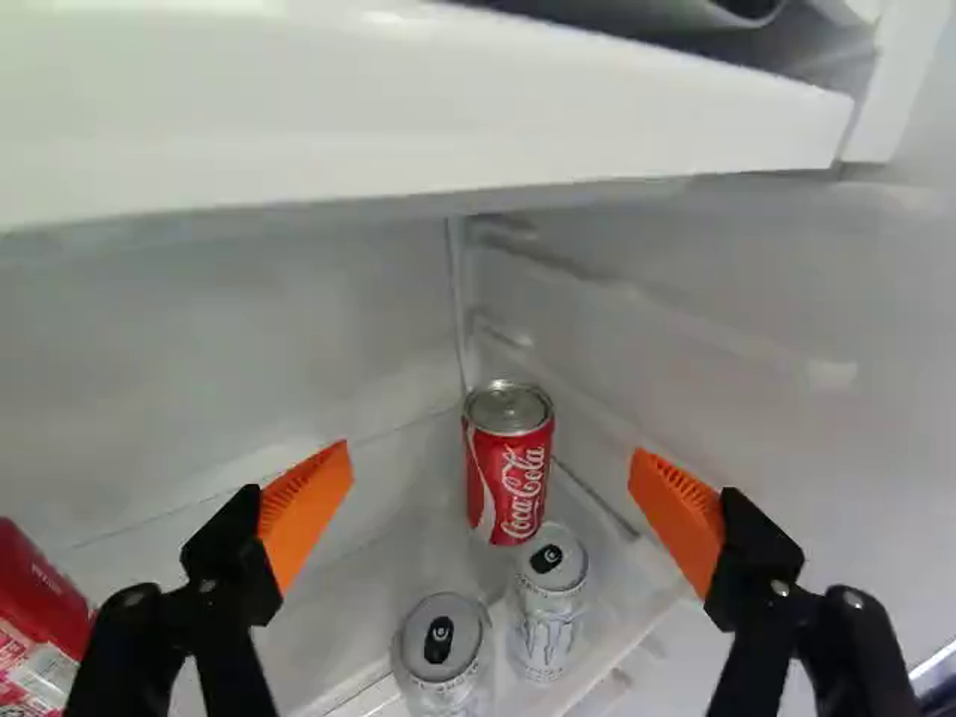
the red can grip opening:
5.1cm
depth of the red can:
20.6cm
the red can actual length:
11.2cm
